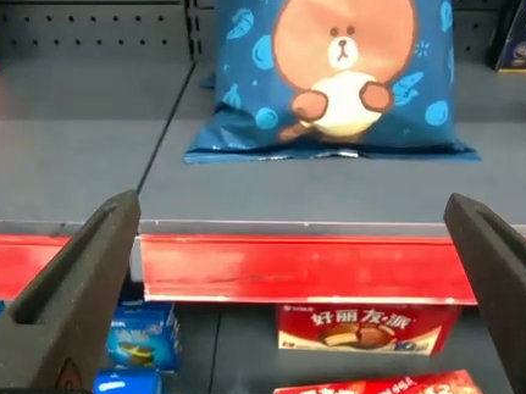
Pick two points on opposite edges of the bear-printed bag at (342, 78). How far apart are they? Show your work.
Real span ≈ 15.8 cm
Opposite edges: (213, 80), (454, 77)
Span in the image = √((454 - 213)² + (80 - 77)²) = 241 px
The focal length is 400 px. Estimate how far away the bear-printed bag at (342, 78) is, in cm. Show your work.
Depth = focal length · real span / span in the image = 400 · 15.8 / 241 = 26.2 cm
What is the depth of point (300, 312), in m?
0.57
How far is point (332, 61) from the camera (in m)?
0.24
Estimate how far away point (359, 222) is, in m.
0.23
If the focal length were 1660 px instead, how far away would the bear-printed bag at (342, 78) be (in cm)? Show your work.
Depth = focal length · real span / span in the image = 1660 · 15.8 / 241 = 108.8 cm
